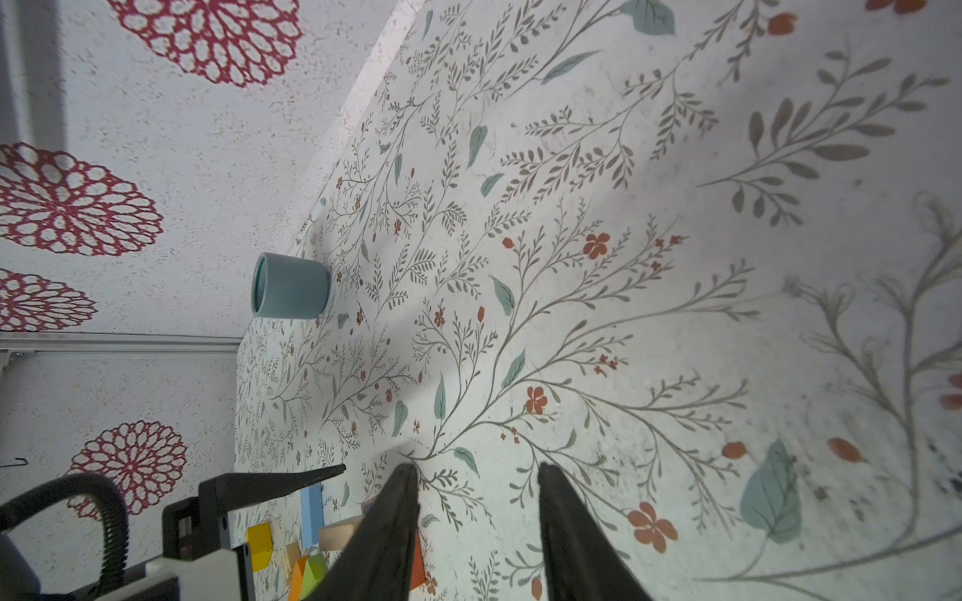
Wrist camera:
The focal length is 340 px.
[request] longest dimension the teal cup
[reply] 10.4 cm
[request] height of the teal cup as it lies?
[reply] 7.4 cm
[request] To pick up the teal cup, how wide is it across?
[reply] 7.4 cm
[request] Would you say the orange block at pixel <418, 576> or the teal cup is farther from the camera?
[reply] the teal cup
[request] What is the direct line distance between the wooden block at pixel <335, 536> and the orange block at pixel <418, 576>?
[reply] 6.9 cm
